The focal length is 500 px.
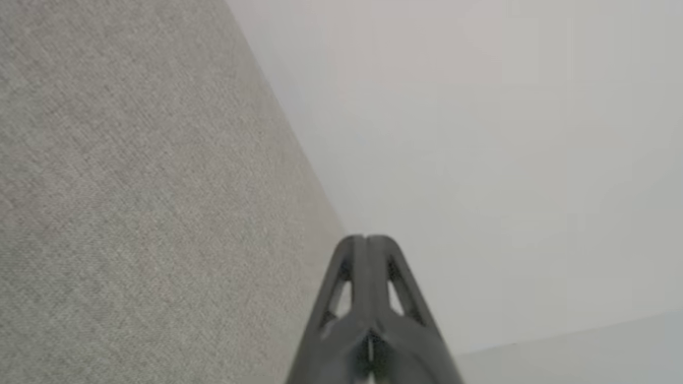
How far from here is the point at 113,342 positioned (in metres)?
0.20

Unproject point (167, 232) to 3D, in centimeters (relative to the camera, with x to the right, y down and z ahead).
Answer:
(-8.0, 1.8, 23.8)

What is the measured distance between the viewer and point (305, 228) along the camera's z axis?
38.9cm

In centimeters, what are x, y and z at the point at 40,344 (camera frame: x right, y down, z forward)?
(-9.9, 5.0, 17.1)

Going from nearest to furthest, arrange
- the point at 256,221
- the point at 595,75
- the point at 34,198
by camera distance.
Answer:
the point at 34,198 < the point at 256,221 < the point at 595,75

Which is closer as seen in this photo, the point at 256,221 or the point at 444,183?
the point at 256,221

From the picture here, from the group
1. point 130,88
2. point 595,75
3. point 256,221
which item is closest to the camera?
point 130,88

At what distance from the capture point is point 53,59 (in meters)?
0.21

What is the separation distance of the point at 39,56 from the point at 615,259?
735 mm

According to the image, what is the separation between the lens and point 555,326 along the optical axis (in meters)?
0.82

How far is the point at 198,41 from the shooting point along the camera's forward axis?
0.32 meters

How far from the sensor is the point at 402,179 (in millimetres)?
682

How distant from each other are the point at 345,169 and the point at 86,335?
51.3 centimetres

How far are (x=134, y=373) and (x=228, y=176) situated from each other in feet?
0.43

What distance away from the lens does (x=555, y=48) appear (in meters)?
0.53

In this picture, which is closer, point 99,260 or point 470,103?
point 99,260

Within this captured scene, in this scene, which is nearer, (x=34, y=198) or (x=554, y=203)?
(x=34, y=198)

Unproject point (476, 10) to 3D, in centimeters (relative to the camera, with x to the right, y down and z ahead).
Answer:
(14.3, -19.6, 52.7)

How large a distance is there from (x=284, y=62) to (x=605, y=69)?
14.31 inches

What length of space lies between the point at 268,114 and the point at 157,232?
0.18 metres

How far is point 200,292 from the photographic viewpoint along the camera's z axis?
248 mm

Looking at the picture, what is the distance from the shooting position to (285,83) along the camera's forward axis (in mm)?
615

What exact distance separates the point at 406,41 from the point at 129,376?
1.516 feet
